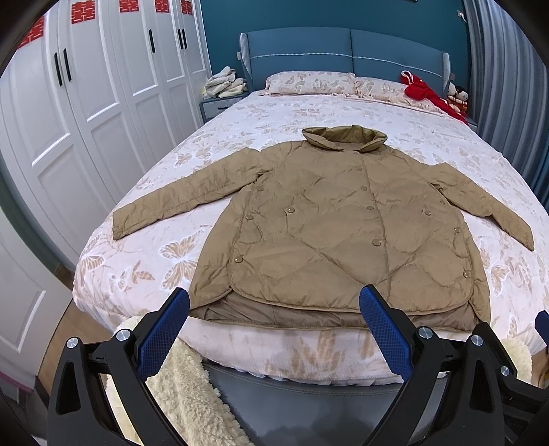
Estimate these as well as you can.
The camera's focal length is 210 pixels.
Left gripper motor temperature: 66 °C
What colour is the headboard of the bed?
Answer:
Blue
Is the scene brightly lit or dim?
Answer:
Brightly lit
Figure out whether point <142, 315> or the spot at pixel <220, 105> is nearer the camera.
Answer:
point <142, 315>
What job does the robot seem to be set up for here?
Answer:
It seems to be about to fold or handle a piece of clothing spread out on the bed.
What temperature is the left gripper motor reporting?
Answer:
66 °C
